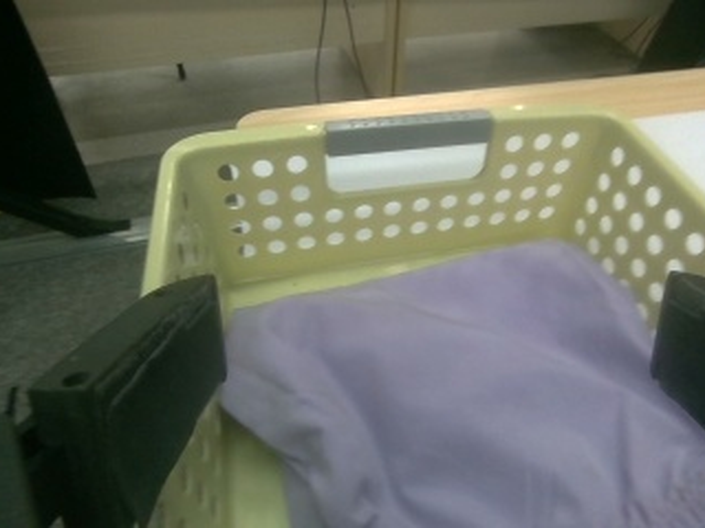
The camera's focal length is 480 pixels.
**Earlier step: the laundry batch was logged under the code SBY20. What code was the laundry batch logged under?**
The laundry batch was logged under the code SBY20.

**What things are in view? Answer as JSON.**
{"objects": ["basket", "cloth", "gripper fingers", "table", "cables"]}

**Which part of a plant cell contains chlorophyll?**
The chloroplasts

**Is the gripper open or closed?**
The gripper is open.

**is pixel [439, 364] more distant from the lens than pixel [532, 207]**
Nope

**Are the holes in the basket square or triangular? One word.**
Round

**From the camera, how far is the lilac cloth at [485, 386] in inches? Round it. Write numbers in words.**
Seven inches

